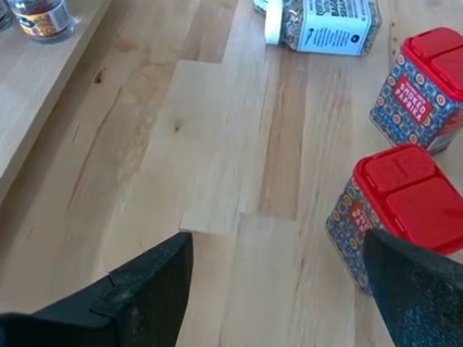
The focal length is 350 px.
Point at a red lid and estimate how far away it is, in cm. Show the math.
Location: (427, 215)
Edge pixels: (379, 153), (454, 251)
Size in pixels = sqrt((454 - 379)^2 + (251 - 153)^2) = 123 px
Physical size: about 6.5 cm
Distance = focal length * physical size / size in pixels = 350 * 6.5 / 123 = 18.5 cm
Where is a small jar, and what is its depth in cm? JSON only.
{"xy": [36, 1], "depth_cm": 27.2}
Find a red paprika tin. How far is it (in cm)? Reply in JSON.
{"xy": [443, 79], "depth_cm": 24.0}
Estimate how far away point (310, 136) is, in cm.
31.4
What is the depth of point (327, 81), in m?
0.348
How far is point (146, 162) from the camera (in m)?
0.296
